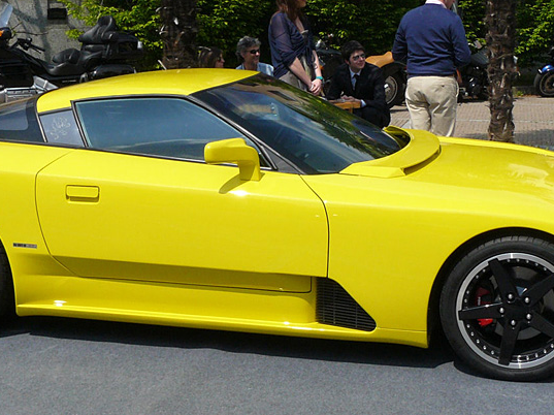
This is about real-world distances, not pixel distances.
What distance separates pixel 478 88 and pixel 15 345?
46.3 feet

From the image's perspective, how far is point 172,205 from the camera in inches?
202

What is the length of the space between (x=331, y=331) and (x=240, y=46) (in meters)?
4.05

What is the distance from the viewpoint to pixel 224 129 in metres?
5.33

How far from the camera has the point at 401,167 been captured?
5224mm

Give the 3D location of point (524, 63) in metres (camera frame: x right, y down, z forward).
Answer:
(4.43, -2.58, 19.56)

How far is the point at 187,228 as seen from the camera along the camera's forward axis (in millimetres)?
5114

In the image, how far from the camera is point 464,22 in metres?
19.0

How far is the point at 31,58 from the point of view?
529 inches

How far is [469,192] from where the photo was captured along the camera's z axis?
16.3ft

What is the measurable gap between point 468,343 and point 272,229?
1.02 m

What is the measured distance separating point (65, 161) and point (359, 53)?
13.3 feet

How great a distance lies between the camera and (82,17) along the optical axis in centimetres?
1604

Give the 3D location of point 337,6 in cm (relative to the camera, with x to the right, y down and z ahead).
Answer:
(97, -320, 1738)

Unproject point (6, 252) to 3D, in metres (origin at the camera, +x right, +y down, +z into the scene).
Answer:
(-1.35, 0.22, 5.42)

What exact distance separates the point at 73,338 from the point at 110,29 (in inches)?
347

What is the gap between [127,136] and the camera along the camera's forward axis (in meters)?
5.45

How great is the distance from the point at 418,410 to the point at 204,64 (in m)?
4.99
